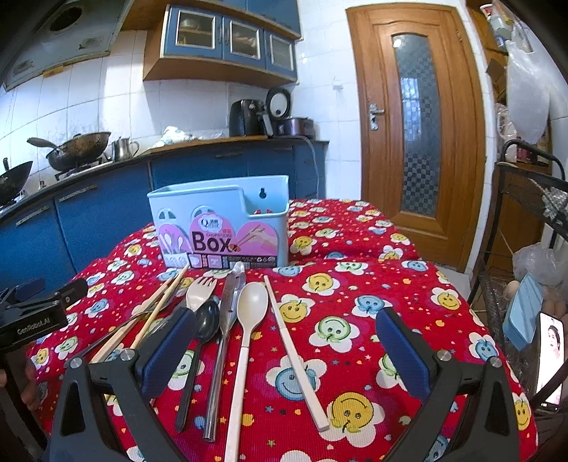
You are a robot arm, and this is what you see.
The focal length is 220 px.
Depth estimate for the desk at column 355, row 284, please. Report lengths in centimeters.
It's about 22.1 cm away.

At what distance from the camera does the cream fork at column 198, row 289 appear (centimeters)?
The camera is 20.9 cm from the cream fork at column 198, row 289.

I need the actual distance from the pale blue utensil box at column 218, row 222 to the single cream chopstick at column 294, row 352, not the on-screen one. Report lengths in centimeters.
Somewhere around 17.3 cm.

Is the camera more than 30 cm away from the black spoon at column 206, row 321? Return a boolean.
false

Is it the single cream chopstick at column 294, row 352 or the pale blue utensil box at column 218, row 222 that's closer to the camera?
The single cream chopstick is nearer.

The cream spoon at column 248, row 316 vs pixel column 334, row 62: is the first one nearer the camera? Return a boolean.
true

